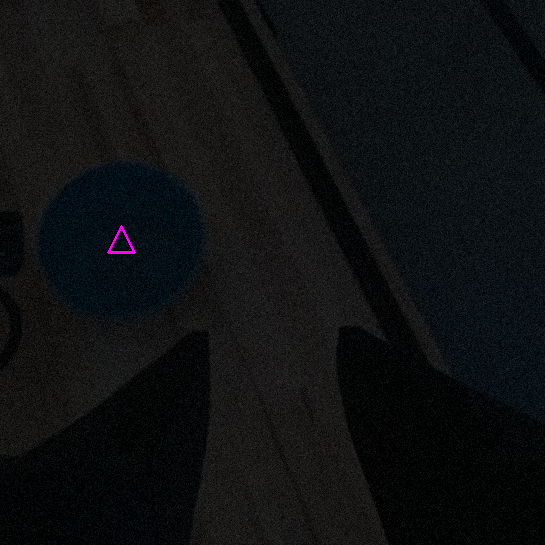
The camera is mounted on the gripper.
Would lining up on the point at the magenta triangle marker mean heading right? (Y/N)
N.

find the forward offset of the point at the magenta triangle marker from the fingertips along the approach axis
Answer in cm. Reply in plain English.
39cm along the approach axis.

